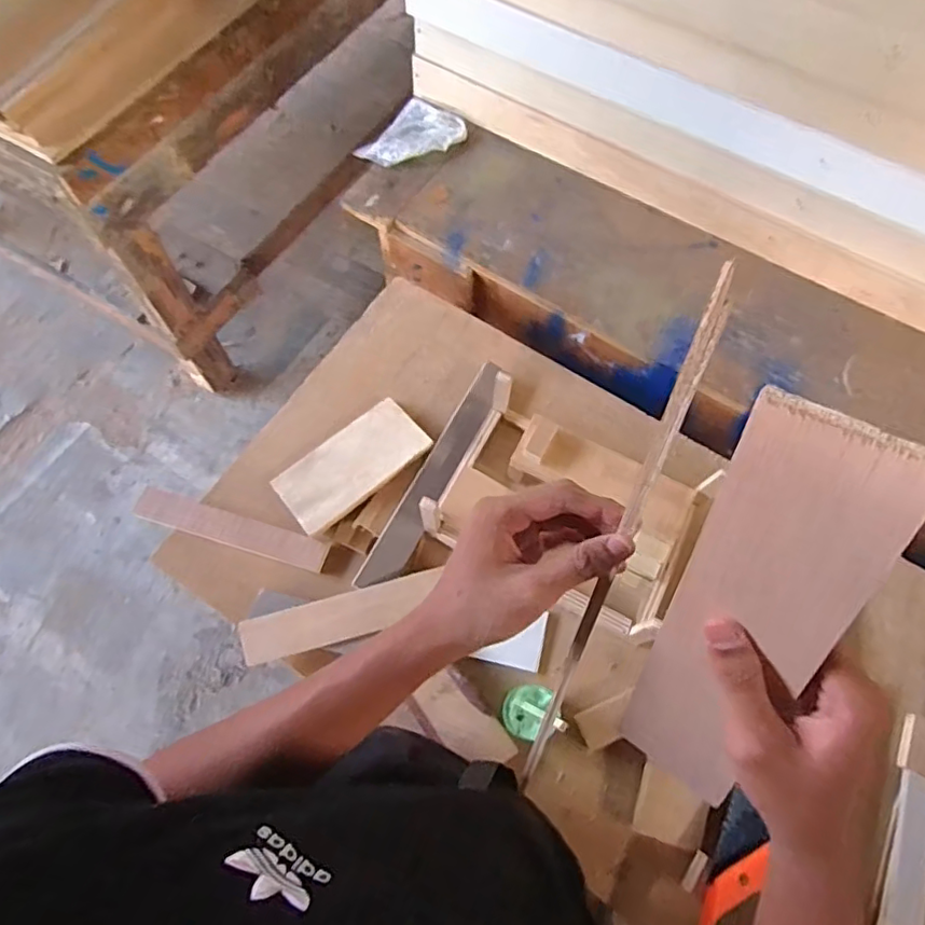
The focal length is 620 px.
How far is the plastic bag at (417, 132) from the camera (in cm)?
102.5
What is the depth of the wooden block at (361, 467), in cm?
80.6
